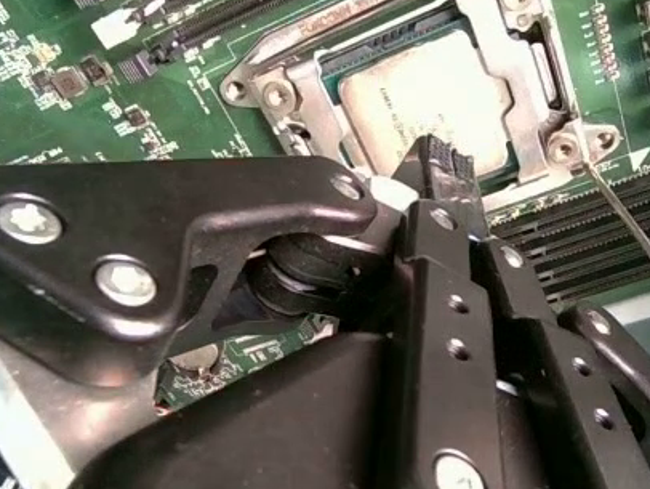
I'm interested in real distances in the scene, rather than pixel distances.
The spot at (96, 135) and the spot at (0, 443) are 14.9 centimeters apart.
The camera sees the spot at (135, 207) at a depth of 8.6 centimeters.
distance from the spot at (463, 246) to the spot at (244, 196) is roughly 4.6 centimeters
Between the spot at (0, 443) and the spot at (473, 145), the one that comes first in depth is the spot at (0, 443).
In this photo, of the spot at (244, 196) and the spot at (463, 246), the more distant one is the spot at (463, 246).
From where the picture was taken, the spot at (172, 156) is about 20.7 centimeters away.
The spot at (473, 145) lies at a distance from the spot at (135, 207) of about 12.3 centimeters.
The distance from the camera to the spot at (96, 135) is 20.7 centimeters.
